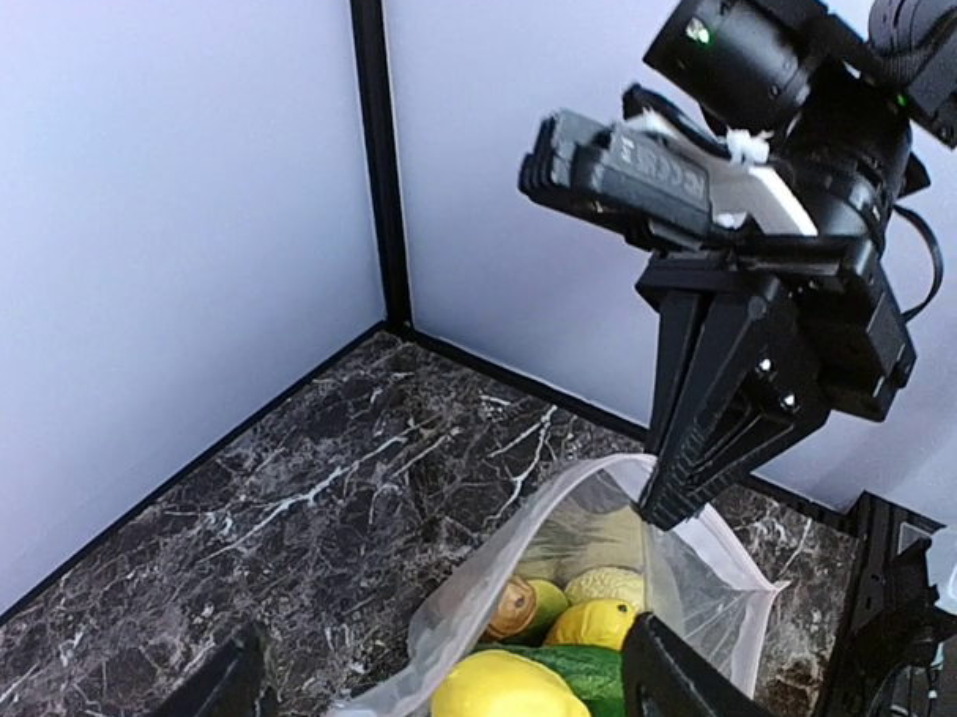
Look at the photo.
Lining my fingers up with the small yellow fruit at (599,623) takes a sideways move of 10.8 cm to the right.
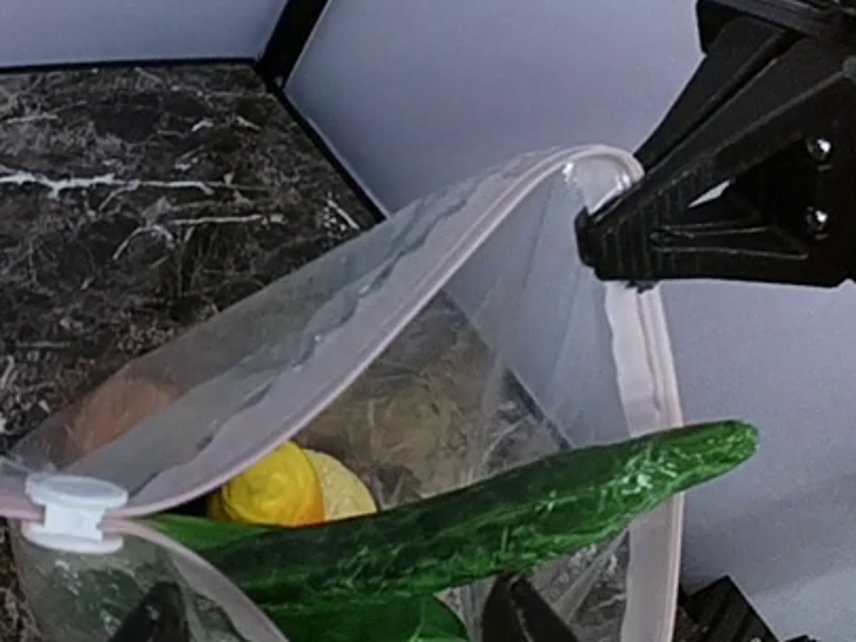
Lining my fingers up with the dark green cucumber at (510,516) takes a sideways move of 4.5 cm to the right.
